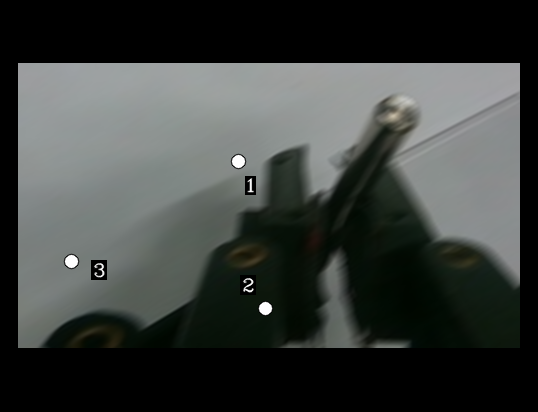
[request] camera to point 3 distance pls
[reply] Its depth is about 11.3 centimetres.
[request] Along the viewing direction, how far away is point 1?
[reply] Depth: 13.4 centimetres.
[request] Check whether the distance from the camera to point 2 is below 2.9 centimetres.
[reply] Nope.
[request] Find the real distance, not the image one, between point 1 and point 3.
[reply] My estimate is 5.3 centimetres.
